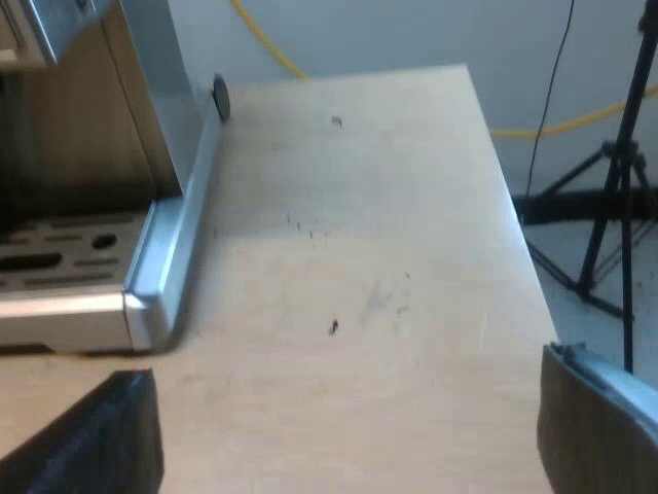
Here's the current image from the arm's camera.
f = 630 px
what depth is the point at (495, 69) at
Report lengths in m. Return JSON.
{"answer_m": 1.216}
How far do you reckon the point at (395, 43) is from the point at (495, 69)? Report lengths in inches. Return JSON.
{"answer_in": 7.9}
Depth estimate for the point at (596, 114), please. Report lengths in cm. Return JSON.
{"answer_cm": 127.7}
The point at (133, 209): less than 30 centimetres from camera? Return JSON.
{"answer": false}
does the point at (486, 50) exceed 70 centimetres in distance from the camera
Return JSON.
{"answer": true}
